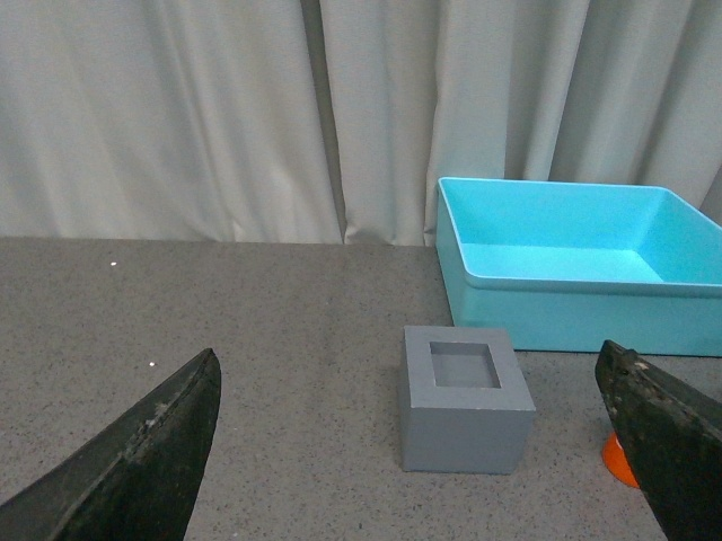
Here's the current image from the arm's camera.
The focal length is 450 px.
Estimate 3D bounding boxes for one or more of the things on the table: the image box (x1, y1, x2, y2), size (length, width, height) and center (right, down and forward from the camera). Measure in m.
1. gray square block: [398, 327, 536, 473], [0.095, 0.088, 0.081], [0.078, 0.111, 0.378] m

